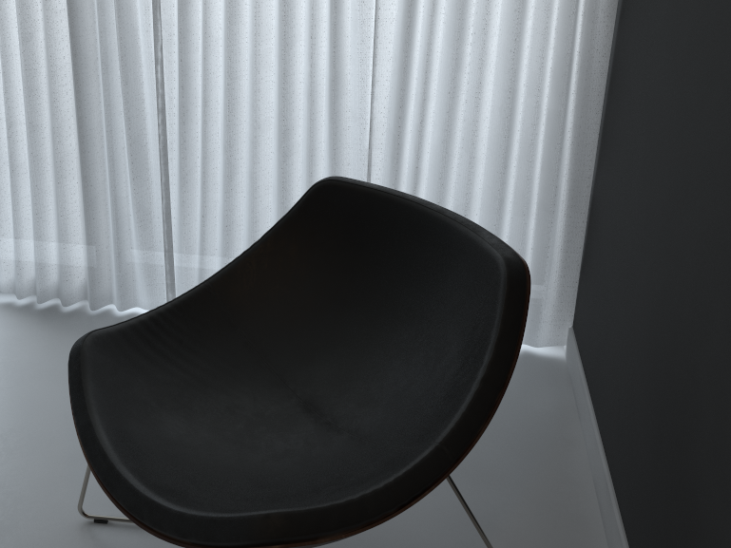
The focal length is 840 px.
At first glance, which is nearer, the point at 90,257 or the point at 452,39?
the point at 452,39

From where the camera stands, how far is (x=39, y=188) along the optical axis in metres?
2.51

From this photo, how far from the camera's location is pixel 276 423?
1769 millimetres

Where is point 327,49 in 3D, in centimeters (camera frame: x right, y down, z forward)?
(-10, -62, 227)

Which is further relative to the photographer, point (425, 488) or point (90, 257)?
point (90, 257)

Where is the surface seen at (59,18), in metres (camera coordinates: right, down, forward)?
(-0.87, -0.72, 2.30)

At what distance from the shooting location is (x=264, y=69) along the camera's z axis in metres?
2.30

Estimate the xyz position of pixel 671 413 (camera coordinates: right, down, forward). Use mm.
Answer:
(536, 242, 1532)

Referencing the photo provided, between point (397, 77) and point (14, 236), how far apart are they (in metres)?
1.30

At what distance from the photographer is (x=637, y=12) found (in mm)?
1931

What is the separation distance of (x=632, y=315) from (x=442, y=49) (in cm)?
89

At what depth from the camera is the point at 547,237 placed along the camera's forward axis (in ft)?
7.88

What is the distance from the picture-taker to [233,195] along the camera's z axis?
246 cm

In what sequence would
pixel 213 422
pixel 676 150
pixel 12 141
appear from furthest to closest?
pixel 12 141 > pixel 213 422 > pixel 676 150

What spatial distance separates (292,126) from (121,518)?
1.10 meters

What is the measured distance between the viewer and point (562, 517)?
1987 mm

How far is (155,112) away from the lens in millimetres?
2374

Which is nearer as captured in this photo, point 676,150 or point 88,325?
point 676,150

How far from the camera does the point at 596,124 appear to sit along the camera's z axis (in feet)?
7.43

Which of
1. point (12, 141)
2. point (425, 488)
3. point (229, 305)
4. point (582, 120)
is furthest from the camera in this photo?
point (12, 141)

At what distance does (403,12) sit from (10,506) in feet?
4.99

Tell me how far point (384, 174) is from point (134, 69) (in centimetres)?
78

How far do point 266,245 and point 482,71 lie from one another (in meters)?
0.77
